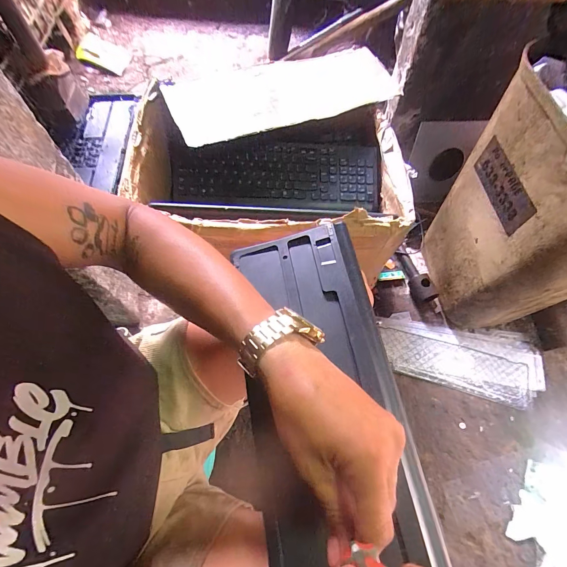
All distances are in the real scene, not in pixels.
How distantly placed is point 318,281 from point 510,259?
44.3cm

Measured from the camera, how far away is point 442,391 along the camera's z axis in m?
0.755

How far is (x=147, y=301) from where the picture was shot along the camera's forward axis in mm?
818

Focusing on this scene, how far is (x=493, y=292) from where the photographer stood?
2.122 ft

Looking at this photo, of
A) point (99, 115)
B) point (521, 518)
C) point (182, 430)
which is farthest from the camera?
point (99, 115)

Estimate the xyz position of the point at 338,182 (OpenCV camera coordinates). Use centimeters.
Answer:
(11.8, -20.7, 68.3)

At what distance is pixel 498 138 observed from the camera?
568 mm

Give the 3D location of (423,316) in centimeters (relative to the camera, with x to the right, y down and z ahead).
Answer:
(38.6, 9.5, 84.6)

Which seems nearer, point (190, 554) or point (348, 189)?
point (190, 554)

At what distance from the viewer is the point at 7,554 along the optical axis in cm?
21.9

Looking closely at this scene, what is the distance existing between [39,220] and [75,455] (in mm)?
210

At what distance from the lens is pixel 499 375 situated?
764 mm

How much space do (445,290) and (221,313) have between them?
716 mm

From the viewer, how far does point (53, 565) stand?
22.6 cm

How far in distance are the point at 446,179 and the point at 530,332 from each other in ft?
1.622

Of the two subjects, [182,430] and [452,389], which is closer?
[182,430]

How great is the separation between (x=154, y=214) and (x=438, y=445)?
0.767 meters

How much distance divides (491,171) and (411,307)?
385 mm

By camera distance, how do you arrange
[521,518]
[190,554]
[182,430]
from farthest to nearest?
[521,518]
[182,430]
[190,554]

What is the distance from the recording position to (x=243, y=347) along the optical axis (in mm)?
236

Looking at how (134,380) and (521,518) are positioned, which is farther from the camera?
(521,518)

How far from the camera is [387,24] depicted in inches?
37.98

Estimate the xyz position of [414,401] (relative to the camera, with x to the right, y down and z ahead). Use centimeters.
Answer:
(33.0, 29.9, 75.0)
